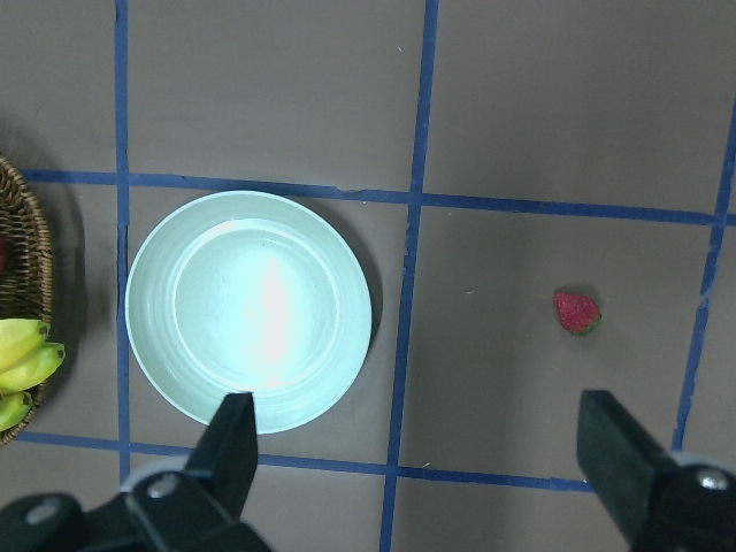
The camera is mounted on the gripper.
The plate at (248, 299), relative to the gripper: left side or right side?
Left
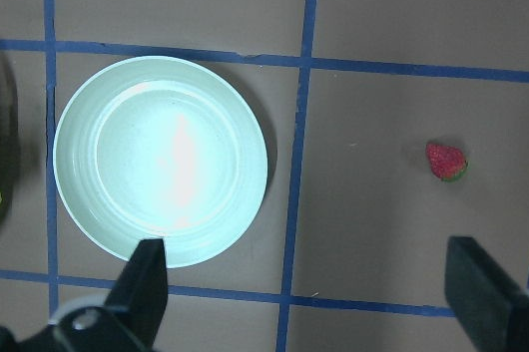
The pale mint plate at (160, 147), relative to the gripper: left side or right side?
Left
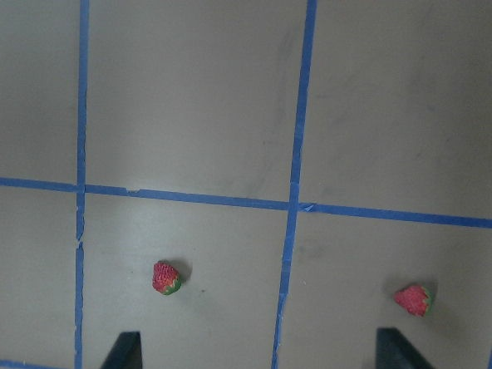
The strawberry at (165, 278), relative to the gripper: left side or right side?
Left
